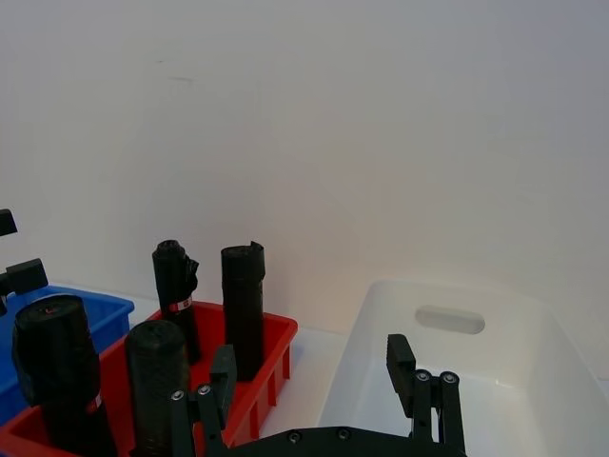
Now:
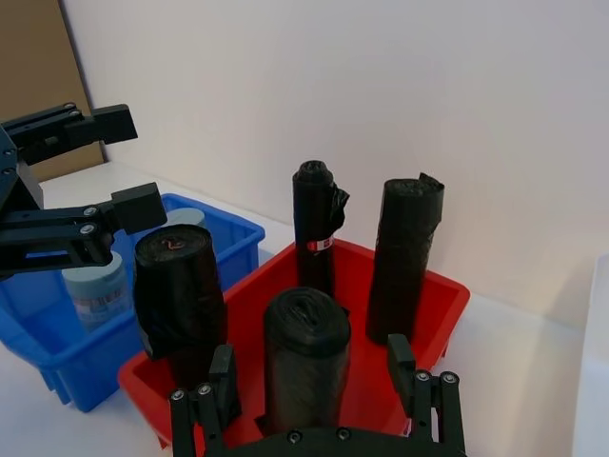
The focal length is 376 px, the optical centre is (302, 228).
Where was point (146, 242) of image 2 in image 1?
[25, 312]
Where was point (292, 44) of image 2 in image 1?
[147, 151]
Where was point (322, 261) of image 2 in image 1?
[183, 318]
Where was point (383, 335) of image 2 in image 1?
[239, 371]
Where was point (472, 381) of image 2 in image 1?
[310, 392]
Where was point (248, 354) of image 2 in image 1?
[123, 411]
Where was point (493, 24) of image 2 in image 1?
[284, 139]
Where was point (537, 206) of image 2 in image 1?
[337, 256]
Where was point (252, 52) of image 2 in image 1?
[113, 158]
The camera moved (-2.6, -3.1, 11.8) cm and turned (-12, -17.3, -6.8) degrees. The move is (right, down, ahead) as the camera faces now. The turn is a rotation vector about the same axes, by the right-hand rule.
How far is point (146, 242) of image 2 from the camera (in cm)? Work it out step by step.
In image 1: (25, 312)
Lens distortion: small
Without the rotation = (25, 312) rotated by (12, 17.3, 6.8) degrees = (172, 203)
Disparity in y = 203 - 242 = -39 px
Pixels from centre = 203 - 228 = -25 px
Depth = (focal length * move down - pixels from centre * move ahead) / disparity = (376 * (-3.1) - (-25) * 11.8) / (-39) = (-1165.6 - (-295)) / (-39) = -870.6 / (-39) = 22.3 cm
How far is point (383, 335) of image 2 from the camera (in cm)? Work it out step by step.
In image 1: (239, 371)
Lens distortion: small
Without the rotation = (239, 371) rotated by (12, 17.3, 6.8) degrees = (343, 284)
Disparity in y = 284 - 335 = -51 px
Pixels from centre = 284 - 228 = 56 px
Depth = (focal length * move down - pixels from centre * move ahead) / disparity = (376 * (-3.1) - 56 * 11.8) / (-51) = (-1165.6 - 660.8) / (-51) = -1826.4 / (-51) = 35.8 cm
